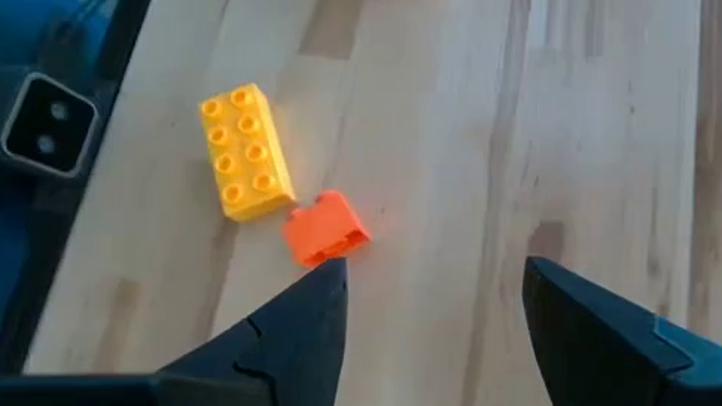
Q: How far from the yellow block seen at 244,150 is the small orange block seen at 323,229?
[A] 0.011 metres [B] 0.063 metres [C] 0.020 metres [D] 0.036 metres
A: B
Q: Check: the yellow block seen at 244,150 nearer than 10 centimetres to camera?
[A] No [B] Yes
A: A
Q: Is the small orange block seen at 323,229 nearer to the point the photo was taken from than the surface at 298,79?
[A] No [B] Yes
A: B
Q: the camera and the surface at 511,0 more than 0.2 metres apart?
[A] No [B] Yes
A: B
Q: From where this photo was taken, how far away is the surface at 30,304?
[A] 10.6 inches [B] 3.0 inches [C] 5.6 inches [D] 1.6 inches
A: A
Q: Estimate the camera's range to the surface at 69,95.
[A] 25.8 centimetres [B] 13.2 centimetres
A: A
